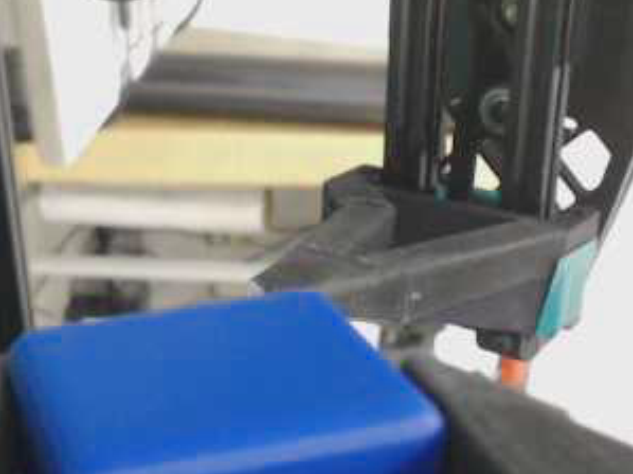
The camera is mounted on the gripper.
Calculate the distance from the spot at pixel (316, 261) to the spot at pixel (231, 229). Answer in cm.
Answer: Around 163.7 centimeters.
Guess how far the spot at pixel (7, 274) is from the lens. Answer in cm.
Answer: The camera is 81.4 centimeters from the spot at pixel (7, 274).
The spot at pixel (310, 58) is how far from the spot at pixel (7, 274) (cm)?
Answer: Straight line: 108.1 centimeters.
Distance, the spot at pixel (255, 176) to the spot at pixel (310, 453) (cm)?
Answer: Approximately 173.1 centimeters.
